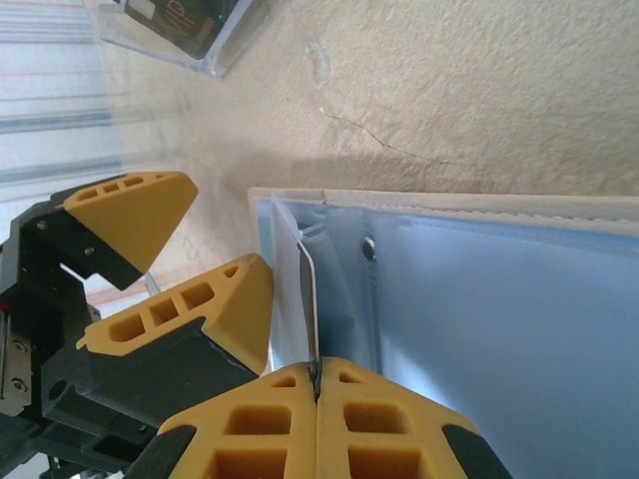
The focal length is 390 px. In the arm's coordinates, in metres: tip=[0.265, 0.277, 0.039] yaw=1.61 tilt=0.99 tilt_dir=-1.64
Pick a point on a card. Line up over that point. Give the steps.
Card: at (307, 289)
Where the gripper would land: (399, 342)
Gap right in the picture ≈ -0.015 m
Gap up in the picture ≈ 0.015 m
Picture right, in the arm's axes = (cos(yaw), sin(yaw)) = (cos(1.61), sin(1.61)) = (-0.039, 0.999)
Picture up, in the arm's axes = (-sin(yaw), cos(yaw)) = (-0.999, -0.039)
Move = gap right × picture right + gap up × picture up = -0.015 × (-0.039, 0.999) + 0.015 × (-0.999, -0.039) = (-0.014, -0.016) m
Target = tip + move = (0.265, 0.277) + (-0.014, -0.016) = (0.251, 0.261) m
Distance to move = √((-0.014)² + (-0.016)²) = 0.021 m
Lined up before moving (within 0.02 m)? 0.021 ≥ 0.02, so no
